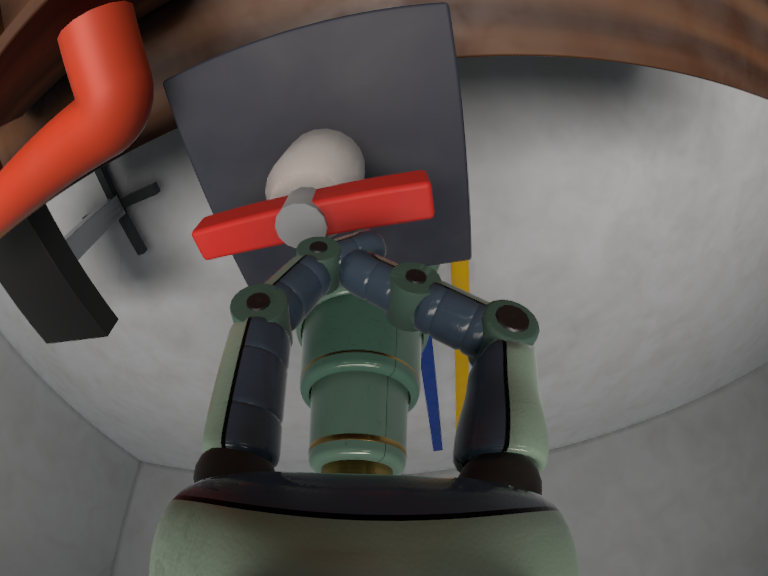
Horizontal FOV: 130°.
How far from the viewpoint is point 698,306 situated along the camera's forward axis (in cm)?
143.1

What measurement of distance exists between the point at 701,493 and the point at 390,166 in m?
3.767

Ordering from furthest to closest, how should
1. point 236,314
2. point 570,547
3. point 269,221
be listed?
point 269,221, point 236,314, point 570,547

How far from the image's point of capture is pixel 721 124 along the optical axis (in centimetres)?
76.4

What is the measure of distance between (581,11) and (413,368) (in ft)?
1.888

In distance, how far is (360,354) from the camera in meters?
0.562

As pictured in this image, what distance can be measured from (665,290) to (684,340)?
735mm

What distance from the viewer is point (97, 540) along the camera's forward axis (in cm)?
185.7

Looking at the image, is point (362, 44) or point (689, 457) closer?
point (362, 44)

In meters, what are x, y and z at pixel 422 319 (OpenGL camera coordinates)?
(0.008, -0.007, -0.069)

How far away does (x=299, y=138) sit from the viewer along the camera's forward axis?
138 mm

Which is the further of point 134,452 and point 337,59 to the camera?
point 134,452

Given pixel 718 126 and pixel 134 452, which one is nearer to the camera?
pixel 718 126

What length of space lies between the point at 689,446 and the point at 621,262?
264.0 centimetres

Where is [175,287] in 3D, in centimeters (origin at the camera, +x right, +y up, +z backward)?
(-90.1, 0.2, -126.7)

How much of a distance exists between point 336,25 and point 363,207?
8.7 centimetres

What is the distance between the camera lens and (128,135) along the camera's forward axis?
4.42 inches

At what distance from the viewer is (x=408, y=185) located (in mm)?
104

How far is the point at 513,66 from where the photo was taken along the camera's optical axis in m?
0.772

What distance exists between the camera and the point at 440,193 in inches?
6.53

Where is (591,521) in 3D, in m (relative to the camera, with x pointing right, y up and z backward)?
(1.697, -1.909, -1.920)

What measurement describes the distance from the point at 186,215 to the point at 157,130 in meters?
1.035

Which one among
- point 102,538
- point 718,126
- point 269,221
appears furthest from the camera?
point 102,538
